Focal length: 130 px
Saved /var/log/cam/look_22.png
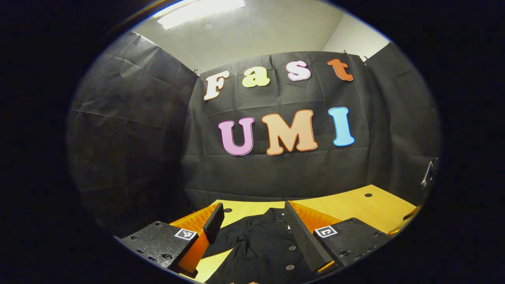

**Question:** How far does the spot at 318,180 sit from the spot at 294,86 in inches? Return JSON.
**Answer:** {"estimate_in": 29.3}

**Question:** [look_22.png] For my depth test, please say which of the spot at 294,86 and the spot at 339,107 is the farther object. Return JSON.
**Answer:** {"estimate": "spot at 294,86"}

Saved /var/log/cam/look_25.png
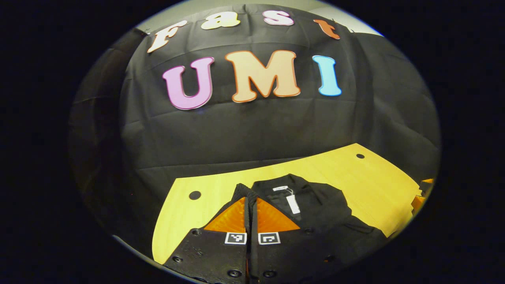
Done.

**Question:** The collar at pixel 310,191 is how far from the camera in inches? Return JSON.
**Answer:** {"estimate_in": 13.9}

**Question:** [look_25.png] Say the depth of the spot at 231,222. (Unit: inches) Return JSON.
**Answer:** {"estimate_in": 3.2}

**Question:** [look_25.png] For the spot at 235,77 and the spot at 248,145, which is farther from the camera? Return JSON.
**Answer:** {"estimate": "spot at 248,145"}

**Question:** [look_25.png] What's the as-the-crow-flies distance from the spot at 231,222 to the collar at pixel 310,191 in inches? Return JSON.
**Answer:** {"estimate_in": 14.2}

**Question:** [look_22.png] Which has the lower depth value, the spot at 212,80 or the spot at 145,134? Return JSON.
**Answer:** {"estimate": "spot at 145,134"}

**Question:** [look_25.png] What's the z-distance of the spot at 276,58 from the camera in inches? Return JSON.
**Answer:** {"estimate_in": 17.9}

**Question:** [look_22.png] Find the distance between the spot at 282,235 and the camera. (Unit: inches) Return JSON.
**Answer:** {"estimate_in": 12.6}

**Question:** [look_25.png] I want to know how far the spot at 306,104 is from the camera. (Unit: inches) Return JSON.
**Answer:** {"estimate_in": 22.7}

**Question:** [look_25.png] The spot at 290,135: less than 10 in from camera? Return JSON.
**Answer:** {"estimate": false}

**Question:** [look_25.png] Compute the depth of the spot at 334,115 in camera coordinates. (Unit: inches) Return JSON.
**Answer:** {"estimate_in": 23.2}

